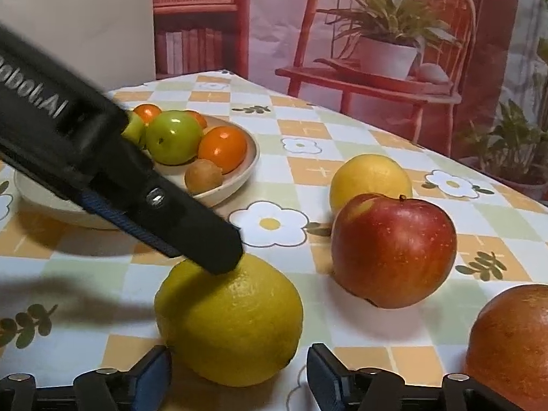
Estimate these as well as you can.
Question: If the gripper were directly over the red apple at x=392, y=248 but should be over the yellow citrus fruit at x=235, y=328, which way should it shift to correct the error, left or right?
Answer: left

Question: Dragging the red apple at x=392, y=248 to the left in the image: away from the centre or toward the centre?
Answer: toward the centre

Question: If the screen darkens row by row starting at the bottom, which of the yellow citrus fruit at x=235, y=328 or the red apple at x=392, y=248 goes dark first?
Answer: the yellow citrus fruit

